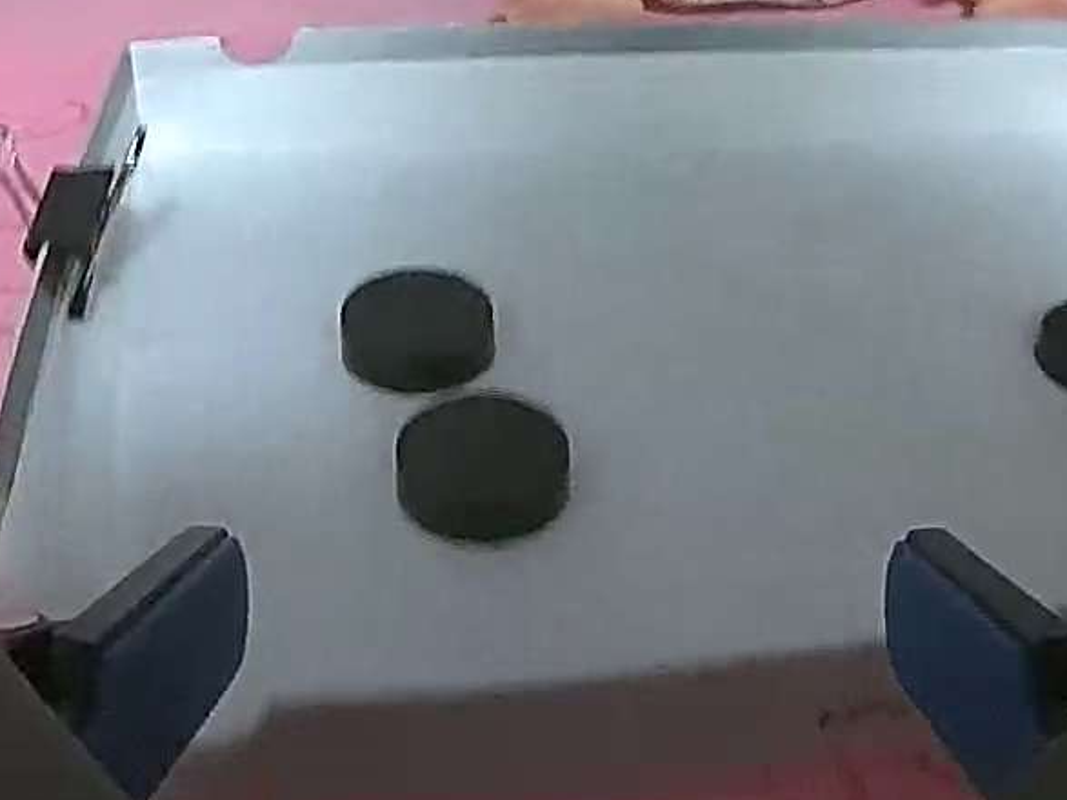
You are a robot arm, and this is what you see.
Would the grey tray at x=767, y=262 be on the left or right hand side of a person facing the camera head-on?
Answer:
left
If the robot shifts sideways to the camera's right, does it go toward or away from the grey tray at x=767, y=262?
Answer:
toward
